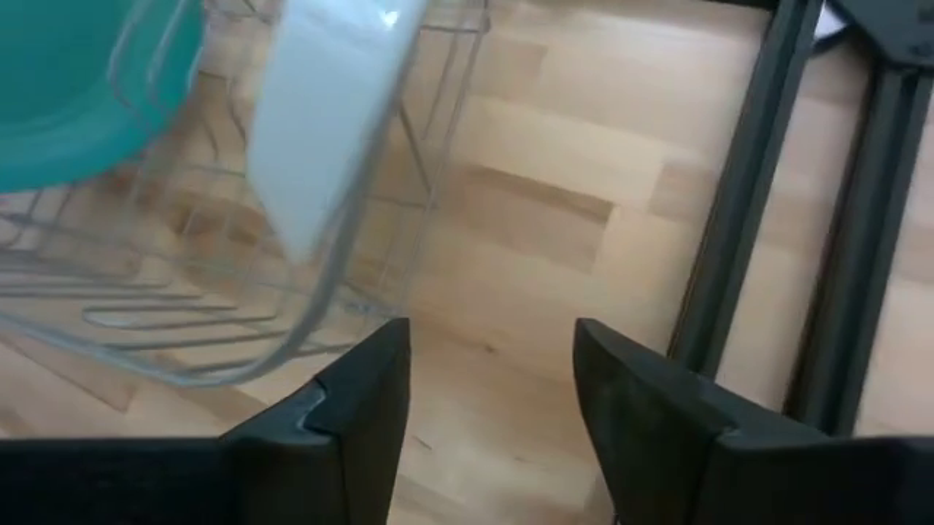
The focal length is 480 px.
<question>Tell me the sideways offset of the teal plate @ [88, 73] relative to the end effector. (Unit: inches)</question>
<answer>Just about 9.7 inches to the left.</answer>
<question>Tell me the sideways offset of the rack @ [219, 292] relative to the end effector. (Unit: inches)</question>
<answer>Just about 6.4 inches to the left.</answer>
<question>From the gripper's perspective, how far above or below its aim is the teal plate @ [88, 73] in inches?</question>
<answer>2.4 inches up in the tool frame.</answer>
<question>Along the gripper's pointing direction, how far is the fingertip plane from the rack @ [219, 292] in inches?</question>
<answer>6.7 inches more.</answer>
